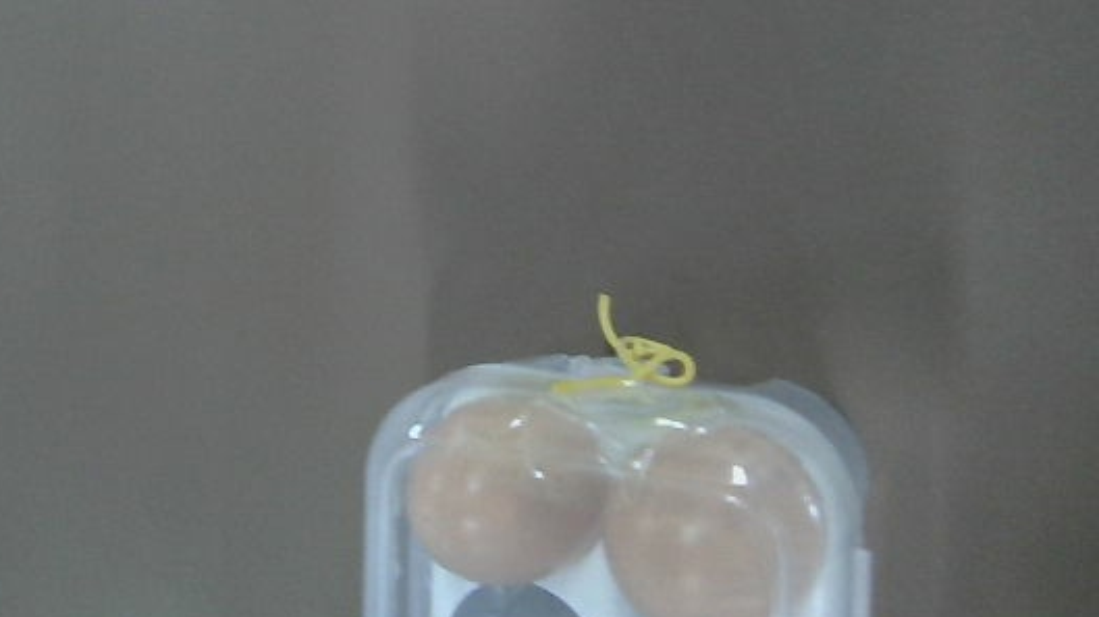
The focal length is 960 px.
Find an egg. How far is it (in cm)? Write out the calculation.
Position in the image: (505, 483)
Edge pixels: (406, 490), (605, 490)
Apparent size = 605 - 406 = 199 px
True size ≈ 4.4 cm
Depth = focal length * true size / apparent size = 960 * 4.4 / 199 = 21.2 cm
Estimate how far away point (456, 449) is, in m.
0.208
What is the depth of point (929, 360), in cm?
21.5
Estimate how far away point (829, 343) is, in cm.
22.6
